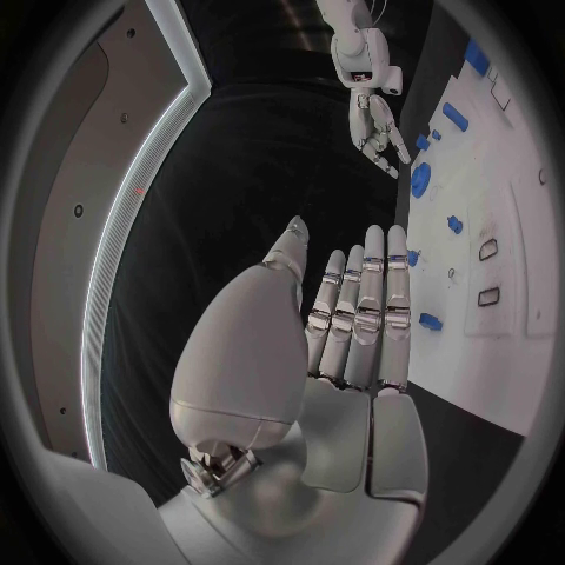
Between the point at x=356, y=203 and the point at x=158, y=173, the lens is nearest to the point at x=356, y=203.
The point at x=286, y=168 sits 29 inches from the camera.
The distance between the camera and the point at x=244, y=173 comes out to 30 inches.
The estimated distance from the point at x=244, y=173 to the point at x=356, y=203 is 23 inches.
Seen from the camera, the point at x=146, y=339 lies at a depth of 27 inches.
The camera is separated from the point at x=318, y=141 by 29 inches.
In camera coordinates, the point at x=248, y=141 has a depth of 31 inches.
The point at x=158, y=173 lies at a distance from the point at x=318, y=141 of about 45 inches.
